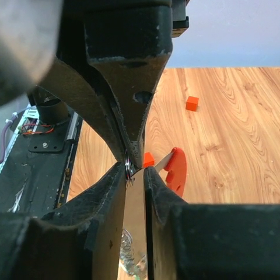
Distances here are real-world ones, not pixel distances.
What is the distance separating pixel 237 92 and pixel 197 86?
0.11 meters

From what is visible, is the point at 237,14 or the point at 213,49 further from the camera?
the point at 213,49

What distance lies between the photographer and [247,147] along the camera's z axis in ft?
1.72

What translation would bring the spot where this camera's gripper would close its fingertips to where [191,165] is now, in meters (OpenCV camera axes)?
(0.105, 0.033, 0.343)

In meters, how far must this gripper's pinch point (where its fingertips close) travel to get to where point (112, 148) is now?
0.02

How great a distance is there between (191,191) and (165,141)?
0.422 feet

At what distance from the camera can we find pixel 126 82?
0.294 feet

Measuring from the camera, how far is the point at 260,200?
0.44 m

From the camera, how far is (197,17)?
706 millimetres

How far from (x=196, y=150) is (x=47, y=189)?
0.30 metres

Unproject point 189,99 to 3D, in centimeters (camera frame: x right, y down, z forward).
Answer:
(11.9, -9.6, 60.1)

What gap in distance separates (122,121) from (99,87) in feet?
0.08

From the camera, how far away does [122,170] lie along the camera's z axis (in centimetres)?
13.8

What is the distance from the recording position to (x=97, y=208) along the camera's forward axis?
83 mm

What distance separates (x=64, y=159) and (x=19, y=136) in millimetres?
127

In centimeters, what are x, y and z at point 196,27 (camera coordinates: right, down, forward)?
(16.5, -33.0, 72.5)

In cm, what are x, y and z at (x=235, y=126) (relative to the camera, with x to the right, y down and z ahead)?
(21.9, -3.1, 56.8)

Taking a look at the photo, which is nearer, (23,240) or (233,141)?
(23,240)

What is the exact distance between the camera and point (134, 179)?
0.520 feet

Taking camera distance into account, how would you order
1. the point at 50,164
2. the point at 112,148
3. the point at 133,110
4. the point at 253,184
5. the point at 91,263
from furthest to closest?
the point at 50,164, the point at 253,184, the point at 112,148, the point at 133,110, the point at 91,263

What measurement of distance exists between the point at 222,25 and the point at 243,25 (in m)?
0.06

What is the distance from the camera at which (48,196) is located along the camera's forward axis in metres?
0.45

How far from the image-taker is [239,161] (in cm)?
49.8

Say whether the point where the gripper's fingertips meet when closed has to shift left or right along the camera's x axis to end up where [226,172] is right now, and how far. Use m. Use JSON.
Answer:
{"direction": "right", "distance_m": 0.170}

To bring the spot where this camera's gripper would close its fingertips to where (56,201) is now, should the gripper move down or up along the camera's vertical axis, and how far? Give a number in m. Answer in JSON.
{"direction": "down", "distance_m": 0.091}

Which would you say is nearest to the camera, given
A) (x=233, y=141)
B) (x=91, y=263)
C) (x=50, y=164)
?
(x=91, y=263)
